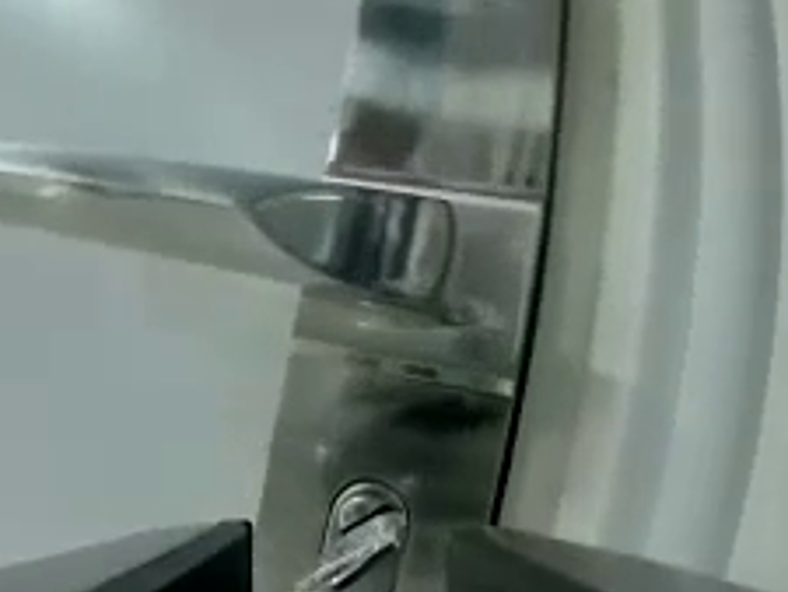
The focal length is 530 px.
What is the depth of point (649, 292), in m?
0.110
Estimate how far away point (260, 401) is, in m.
0.160
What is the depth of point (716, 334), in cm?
10.1
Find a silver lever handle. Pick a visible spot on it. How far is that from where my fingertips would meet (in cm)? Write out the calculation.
Where the fingertips would meet: pixel (299, 515), depth ≈ 10.7 cm
Silver lever handle: pixel (379, 246), depth ≈ 9.4 cm
Forward = object depth − fingertip depth = 9.4 − 10.7 = -1.3 cm
Right of the fingertips ≈ 1.5 cm
Down from the fingertips ≈ -5.6 cm
Distance = √(forward² + right² + down²) = √((-1.3)² + 1.5² + (-5.6)²) = 5.9 cm
